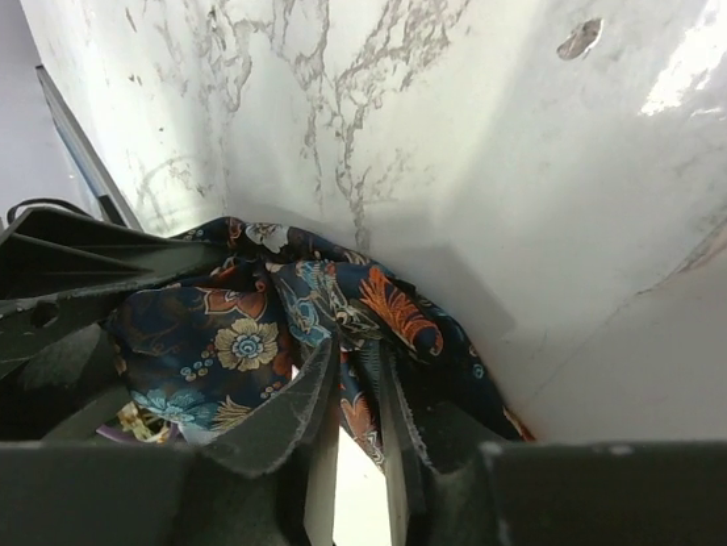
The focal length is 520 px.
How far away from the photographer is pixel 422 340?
120 millimetres

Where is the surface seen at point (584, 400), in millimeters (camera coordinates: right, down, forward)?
(42, 25, 98)

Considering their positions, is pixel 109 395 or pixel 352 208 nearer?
pixel 352 208

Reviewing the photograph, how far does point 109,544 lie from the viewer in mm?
32

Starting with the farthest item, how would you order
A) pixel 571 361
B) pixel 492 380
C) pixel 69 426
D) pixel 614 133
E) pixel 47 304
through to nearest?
pixel 69 426
pixel 47 304
pixel 492 380
pixel 571 361
pixel 614 133

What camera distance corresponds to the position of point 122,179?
0.414 m

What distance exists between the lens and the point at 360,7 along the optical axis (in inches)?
4.19

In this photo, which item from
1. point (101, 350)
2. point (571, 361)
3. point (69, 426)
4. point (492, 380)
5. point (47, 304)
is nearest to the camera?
point (571, 361)

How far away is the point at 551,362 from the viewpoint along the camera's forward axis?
101 millimetres

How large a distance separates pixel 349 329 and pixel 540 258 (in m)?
0.069

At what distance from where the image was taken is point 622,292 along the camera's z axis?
0.082 m

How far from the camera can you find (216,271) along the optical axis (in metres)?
0.196

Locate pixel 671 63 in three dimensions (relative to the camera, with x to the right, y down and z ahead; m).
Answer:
(0.039, -0.026, 0.064)

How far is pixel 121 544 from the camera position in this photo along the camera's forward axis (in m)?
0.033

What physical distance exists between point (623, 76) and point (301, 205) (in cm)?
11.1

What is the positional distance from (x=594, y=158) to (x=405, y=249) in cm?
5.7

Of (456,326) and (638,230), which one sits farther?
(456,326)

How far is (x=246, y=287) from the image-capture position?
0.188 m

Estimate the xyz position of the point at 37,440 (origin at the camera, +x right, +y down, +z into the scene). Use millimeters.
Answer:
(-110, 56, 171)

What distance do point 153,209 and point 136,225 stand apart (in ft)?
0.362

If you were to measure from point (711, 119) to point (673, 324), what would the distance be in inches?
1.20

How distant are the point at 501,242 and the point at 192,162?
0.609 ft
